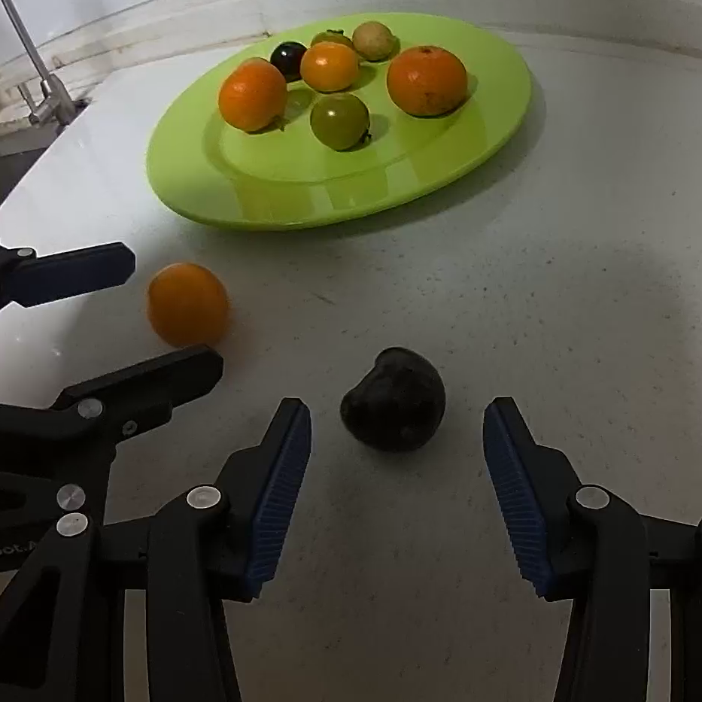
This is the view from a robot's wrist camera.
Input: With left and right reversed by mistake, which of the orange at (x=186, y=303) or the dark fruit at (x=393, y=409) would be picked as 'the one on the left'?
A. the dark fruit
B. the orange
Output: A.
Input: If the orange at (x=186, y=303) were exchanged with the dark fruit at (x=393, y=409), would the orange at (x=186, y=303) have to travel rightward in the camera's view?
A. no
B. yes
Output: B.
